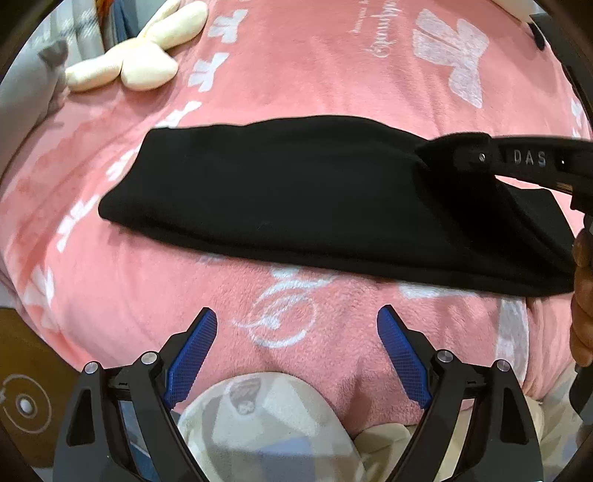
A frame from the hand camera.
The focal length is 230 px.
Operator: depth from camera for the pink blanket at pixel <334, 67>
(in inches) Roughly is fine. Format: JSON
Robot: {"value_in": 14}
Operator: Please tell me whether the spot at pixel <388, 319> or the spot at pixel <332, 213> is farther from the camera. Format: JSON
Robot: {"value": "spot at pixel <332, 213>"}
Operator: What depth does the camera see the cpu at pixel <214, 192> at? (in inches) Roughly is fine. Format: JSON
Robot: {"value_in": null}
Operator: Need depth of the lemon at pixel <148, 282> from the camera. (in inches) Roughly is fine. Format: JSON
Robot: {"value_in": null}
